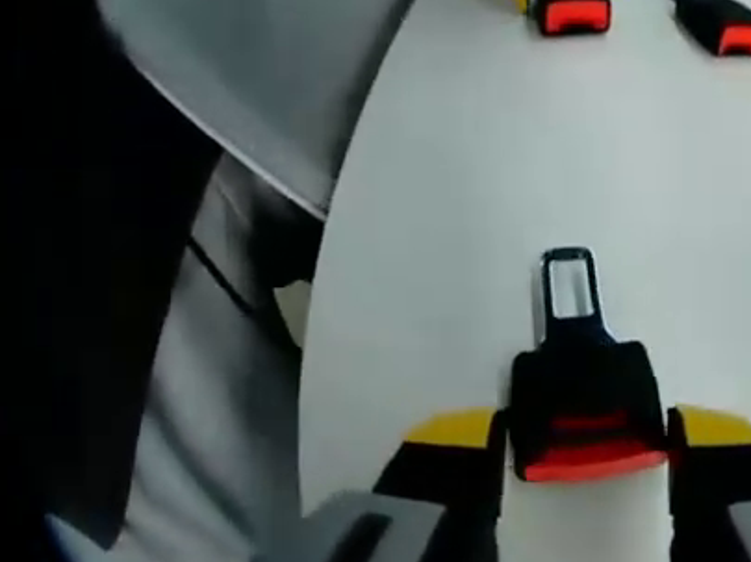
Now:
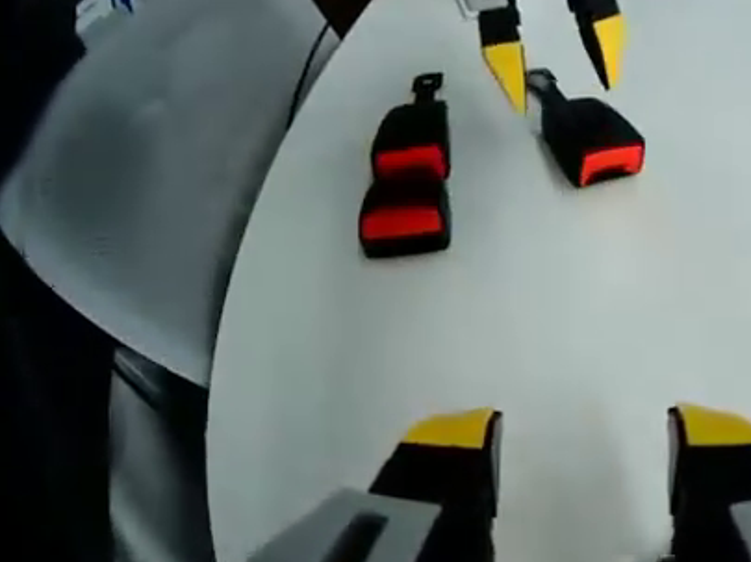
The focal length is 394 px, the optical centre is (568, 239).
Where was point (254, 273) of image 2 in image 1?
[394, 102]
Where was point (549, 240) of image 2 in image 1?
[696, 89]
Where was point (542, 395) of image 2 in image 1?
[708, 201]
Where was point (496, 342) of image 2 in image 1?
[662, 155]
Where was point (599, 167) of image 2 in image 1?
[734, 42]
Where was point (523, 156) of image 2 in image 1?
[660, 30]
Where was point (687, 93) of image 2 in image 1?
out of view
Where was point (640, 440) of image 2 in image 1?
out of view
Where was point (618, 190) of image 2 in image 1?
[744, 65]
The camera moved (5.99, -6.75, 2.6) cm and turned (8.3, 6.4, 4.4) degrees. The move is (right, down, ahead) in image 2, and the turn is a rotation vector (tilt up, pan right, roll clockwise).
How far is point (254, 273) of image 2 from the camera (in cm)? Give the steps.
Same point in image 1: (394, 102)
Lens distortion: too large to triangulate
Estimated depth ≈ 19.2 cm
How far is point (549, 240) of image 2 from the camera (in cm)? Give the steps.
Same point in image 1: (696, 89)
Lens distortion: too large to triangulate
Estimated depth ≈ 22.6 cm
